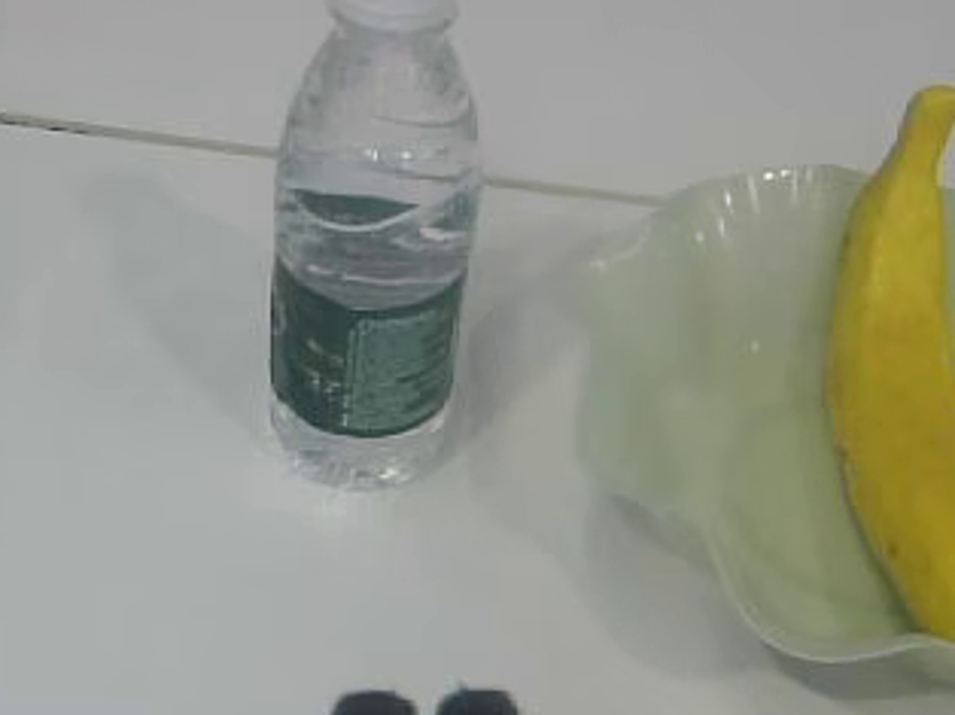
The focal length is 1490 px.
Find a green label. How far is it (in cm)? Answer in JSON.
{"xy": [366, 372], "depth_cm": 42.8}
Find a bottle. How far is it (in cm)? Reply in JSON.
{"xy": [378, 174], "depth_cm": 39.1}
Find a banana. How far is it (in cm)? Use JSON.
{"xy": [932, 509], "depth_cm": 43.5}
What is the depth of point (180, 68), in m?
0.632
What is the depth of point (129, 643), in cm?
42.6
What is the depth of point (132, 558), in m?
0.447
